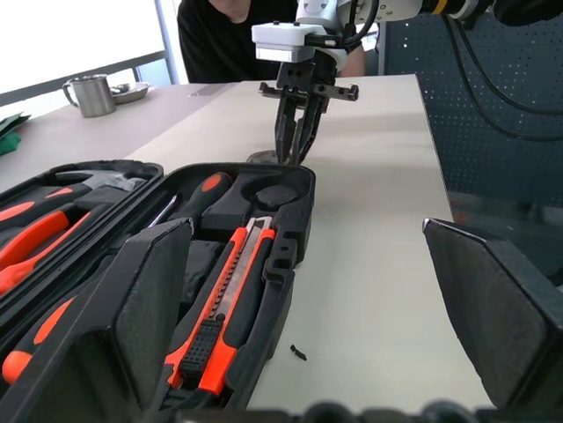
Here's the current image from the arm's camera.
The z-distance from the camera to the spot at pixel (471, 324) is 7.7 cm.
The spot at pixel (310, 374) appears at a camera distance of 16.5 cm.
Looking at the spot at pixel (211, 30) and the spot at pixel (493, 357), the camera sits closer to the spot at pixel (493, 357).
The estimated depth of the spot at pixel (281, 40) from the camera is 27.6 cm.
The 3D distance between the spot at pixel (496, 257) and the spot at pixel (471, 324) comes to 1.8 cm.
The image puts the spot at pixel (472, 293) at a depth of 7.7 cm.
